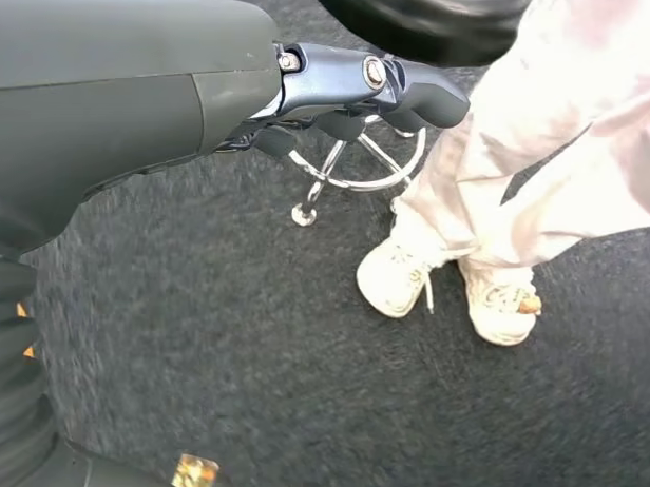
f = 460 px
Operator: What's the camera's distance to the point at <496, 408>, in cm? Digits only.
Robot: 88.9
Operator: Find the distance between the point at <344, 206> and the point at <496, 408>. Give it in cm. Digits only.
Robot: 52.2
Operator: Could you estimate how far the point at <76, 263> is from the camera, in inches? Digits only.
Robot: 32.5
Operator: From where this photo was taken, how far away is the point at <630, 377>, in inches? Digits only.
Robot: 38.9
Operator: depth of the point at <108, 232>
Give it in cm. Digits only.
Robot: 86.2
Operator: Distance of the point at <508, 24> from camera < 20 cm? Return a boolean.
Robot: false
